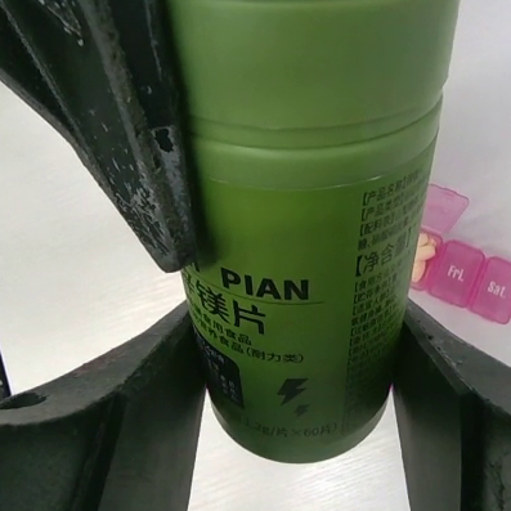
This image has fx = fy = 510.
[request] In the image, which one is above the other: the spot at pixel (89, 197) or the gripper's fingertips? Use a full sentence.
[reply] In the image, the spot at pixel (89, 197) is above the gripper's fingertips.
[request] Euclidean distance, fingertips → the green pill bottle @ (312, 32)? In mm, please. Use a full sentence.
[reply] The distance separating the green pill bottle @ (312, 32) from the fingertips is 102 millimetres.
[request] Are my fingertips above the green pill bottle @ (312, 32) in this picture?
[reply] No.
